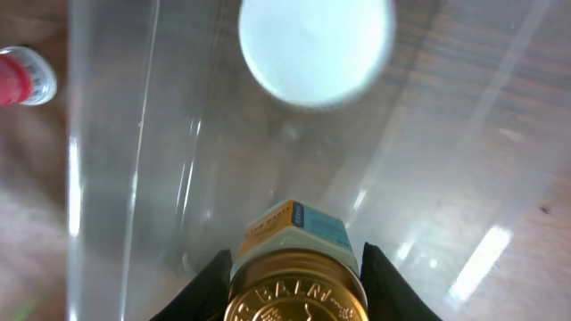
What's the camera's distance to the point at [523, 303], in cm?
21.9

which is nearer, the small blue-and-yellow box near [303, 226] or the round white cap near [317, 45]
small blue-and-yellow box

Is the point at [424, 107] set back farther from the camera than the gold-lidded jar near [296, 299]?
yes

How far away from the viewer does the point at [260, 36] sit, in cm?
16.3

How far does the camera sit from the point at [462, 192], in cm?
18.9

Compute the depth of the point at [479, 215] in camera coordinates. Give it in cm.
19.5

